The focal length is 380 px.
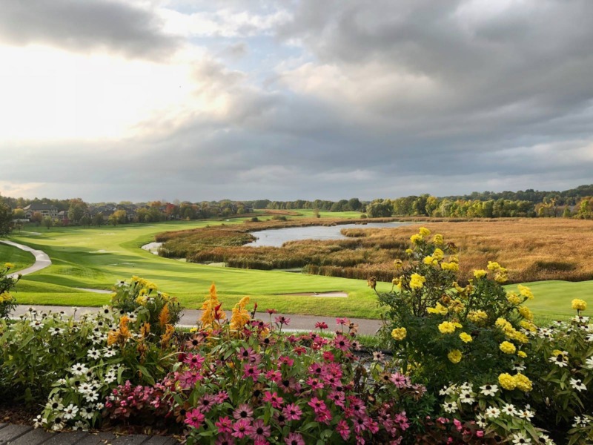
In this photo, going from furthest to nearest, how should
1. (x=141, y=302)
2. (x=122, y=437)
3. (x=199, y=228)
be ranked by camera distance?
(x=199, y=228) → (x=141, y=302) → (x=122, y=437)

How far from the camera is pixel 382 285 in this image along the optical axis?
12523 mm

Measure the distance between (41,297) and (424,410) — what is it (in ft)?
34.3

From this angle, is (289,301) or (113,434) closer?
(113,434)

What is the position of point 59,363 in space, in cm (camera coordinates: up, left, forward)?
(-130, 219, 349)

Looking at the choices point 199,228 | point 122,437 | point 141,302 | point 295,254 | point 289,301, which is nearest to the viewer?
point 122,437

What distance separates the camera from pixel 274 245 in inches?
936

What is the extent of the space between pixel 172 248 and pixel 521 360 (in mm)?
22736

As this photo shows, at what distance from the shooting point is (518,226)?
75.0ft

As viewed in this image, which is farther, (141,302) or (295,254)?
(295,254)

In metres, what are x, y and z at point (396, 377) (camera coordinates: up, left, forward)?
(-1.15, -0.75, 2.81)

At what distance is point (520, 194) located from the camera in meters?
29.0

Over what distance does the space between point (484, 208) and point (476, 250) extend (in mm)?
17207

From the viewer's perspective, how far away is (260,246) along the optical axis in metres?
23.4

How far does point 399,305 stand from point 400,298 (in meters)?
0.16

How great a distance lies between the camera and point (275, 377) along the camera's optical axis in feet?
8.24

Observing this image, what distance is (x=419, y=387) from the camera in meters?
2.82

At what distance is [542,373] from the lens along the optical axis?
10.3ft

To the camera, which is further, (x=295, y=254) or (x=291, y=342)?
(x=295, y=254)

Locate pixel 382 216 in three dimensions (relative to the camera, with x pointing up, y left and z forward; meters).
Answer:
(0.64, -8.65, 38.09)

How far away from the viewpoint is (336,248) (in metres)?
22.4

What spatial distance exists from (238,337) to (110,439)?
3.82 feet

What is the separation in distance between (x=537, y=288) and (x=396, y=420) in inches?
430
